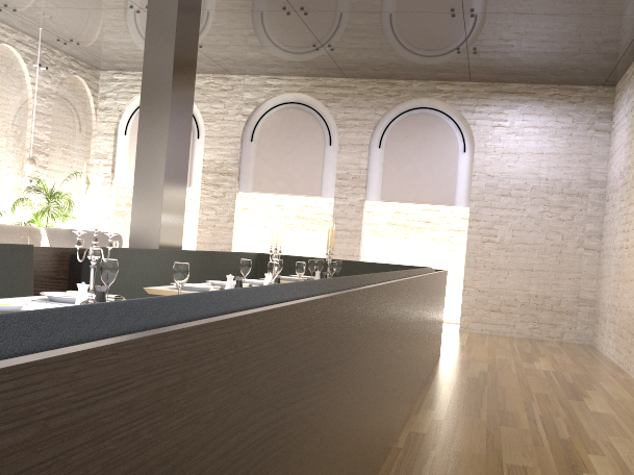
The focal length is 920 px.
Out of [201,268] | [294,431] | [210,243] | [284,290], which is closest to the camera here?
[294,431]

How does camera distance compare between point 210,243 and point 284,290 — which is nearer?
point 284,290

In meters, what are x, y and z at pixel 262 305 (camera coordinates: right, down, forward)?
(-0.14, 0.18, 2.44)

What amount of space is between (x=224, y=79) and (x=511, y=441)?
1054cm

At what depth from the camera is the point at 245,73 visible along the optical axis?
15.1 m

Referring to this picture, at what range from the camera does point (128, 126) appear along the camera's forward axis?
15.8 metres

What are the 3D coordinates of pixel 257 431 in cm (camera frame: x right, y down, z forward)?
(-13, 42, 198)

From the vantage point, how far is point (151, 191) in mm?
8883

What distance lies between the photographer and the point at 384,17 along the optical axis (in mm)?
10943

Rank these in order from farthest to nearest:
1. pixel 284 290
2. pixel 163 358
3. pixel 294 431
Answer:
pixel 284 290
pixel 294 431
pixel 163 358

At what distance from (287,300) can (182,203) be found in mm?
6850

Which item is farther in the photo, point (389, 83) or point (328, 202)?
point (328, 202)

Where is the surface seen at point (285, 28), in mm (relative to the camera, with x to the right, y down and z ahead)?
(-404, -2651, 11808)

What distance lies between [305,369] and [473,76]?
40.1 feet

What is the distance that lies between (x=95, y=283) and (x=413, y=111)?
30.8 ft

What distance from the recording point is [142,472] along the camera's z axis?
1.29m

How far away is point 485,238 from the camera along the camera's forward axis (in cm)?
1451

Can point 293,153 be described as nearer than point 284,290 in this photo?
No

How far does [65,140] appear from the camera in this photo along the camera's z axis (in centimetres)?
1443

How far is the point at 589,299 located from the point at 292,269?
18.1ft

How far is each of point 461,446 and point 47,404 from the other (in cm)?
490

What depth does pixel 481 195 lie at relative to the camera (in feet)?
47.7

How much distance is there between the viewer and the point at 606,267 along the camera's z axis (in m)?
13.4
